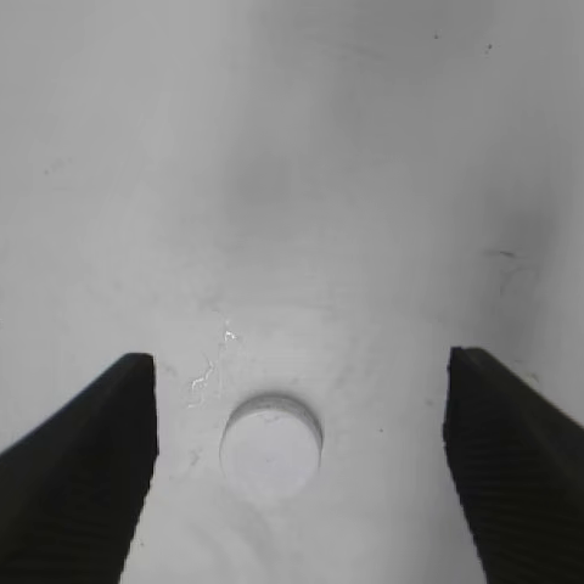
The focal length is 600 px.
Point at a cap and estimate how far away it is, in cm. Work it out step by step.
Pixel: (270, 443)
Endpoints: (271, 393), (271, 499)
Span in pixels = 499 - 393 = 106 px
Real span ≈ 4.2 cm
Depth = focal length × real span / span in pixels = 600 × 4.2 / 106 = 23.8 cm
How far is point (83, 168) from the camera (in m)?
0.227
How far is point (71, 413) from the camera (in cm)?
9.3
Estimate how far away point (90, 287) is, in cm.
23.4
